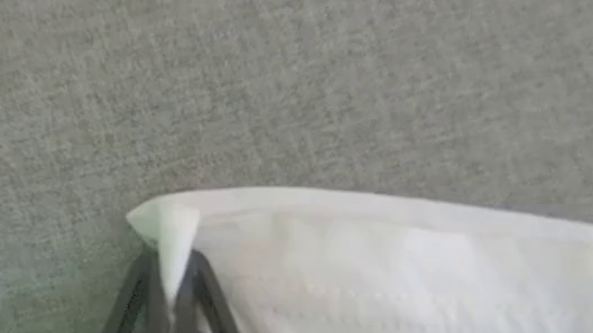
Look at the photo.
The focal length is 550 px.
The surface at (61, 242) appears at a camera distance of 91 millimetres.
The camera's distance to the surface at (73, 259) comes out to 91 millimetres.
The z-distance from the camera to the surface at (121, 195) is 96 millimetres.
